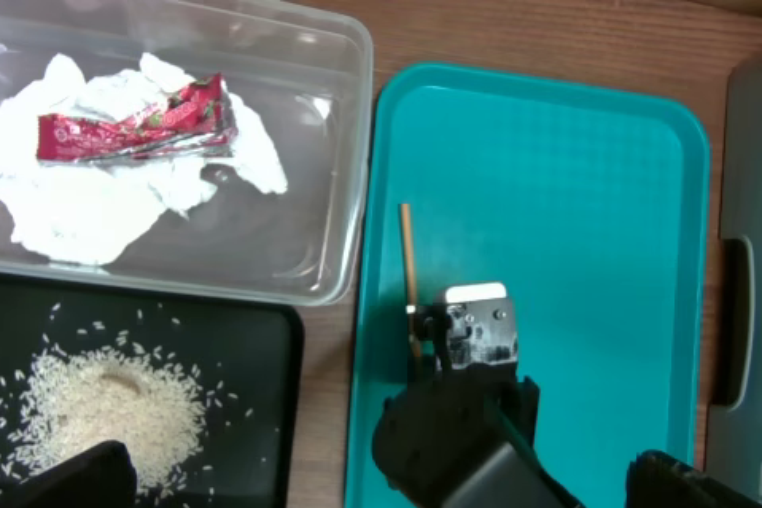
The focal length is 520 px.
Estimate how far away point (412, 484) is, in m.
0.200
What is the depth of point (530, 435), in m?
0.335
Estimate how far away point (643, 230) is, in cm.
46.6
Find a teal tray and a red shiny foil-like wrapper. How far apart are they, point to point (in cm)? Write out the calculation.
Teal tray: at (546, 169), depth: about 45.3 cm
Red shiny foil-like wrapper: at (182, 126), depth: about 36.2 cm
Offset in the image plane: about 28.5 cm
Depth offset = 45.3 - 36.2 = 9.1 cm
Straight-line distance = sqrt(offset in the image plane^2 + depth offset^2) = sqrt(28.5^2 + 9.1^2) = 29.9 cm
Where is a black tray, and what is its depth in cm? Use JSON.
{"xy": [239, 339], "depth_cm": 40.7}
